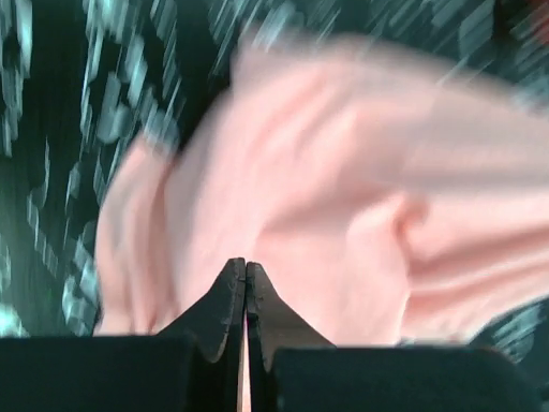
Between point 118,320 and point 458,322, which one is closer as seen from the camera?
point 118,320

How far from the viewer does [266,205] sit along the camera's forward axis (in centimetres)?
33.5

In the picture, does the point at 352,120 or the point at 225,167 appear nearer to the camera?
the point at 225,167

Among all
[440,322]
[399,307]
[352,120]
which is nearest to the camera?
[352,120]

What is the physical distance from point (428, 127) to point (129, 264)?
292 mm

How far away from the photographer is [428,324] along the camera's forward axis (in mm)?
425

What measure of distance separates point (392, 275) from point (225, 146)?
0.206m

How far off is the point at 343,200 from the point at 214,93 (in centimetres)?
14.3

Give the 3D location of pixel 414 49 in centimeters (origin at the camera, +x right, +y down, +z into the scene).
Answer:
(13.6, -15.2, 41.7)

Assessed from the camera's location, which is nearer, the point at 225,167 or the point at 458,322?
the point at 225,167

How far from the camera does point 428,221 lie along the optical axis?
0.406 m

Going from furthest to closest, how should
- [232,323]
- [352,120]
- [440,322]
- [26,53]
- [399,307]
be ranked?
[440,322] → [399,307] → [352,120] → [26,53] → [232,323]

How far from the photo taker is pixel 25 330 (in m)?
0.274

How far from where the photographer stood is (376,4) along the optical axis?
39.4 centimetres

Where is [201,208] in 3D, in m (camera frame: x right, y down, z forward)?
(-0.054, 0.002, 0.304)

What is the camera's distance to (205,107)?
32.5 cm

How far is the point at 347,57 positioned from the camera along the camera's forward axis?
0.375 metres

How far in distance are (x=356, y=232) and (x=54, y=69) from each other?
27.1cm

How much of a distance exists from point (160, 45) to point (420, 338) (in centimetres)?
36.2

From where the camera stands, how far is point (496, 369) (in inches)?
1.33

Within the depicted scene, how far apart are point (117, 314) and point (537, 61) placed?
1.723 ft

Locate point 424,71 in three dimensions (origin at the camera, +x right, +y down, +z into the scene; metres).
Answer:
(0.147, -0.132, 0.421)

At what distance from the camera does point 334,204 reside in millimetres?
369
